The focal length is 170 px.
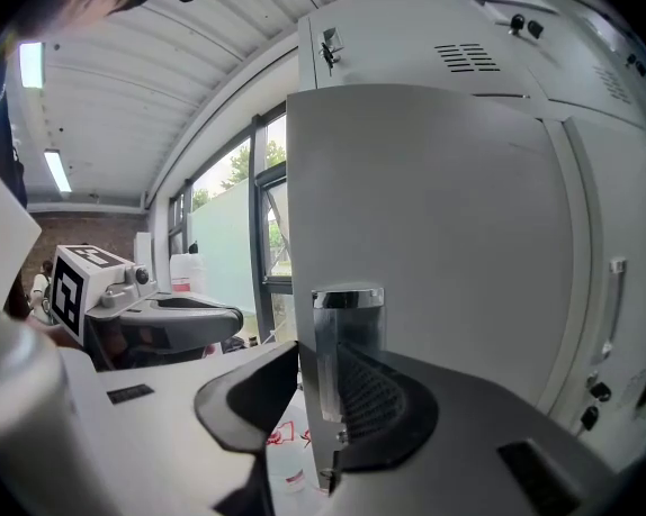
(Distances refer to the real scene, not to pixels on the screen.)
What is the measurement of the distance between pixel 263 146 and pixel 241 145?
1.409 feet

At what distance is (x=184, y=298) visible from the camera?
0.150 m

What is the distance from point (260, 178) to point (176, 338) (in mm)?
1369

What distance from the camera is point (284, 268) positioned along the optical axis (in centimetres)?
134.6

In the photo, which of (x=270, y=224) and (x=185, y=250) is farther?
(x=185, y=250)

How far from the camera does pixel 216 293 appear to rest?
70.96 inches

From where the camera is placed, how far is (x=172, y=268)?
3.340ft

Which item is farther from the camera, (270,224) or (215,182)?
(215,182)

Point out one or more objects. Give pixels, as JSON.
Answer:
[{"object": "locker door", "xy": [451, 209]}, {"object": "chrome handle", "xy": [346, 331]}]

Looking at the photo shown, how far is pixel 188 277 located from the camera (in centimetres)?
103.7

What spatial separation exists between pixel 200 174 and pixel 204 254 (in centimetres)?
113.4

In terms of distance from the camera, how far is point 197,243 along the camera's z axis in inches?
78.34

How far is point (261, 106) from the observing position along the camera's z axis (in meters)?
1.149

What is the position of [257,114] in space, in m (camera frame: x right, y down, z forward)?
(-0.601, -1.342, 1.234)

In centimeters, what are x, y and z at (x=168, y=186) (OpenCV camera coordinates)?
(-255.4, -120.6, 208.5)

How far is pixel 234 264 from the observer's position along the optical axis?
1.559m

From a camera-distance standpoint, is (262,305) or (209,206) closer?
(262,305)

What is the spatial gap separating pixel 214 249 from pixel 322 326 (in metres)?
2.082
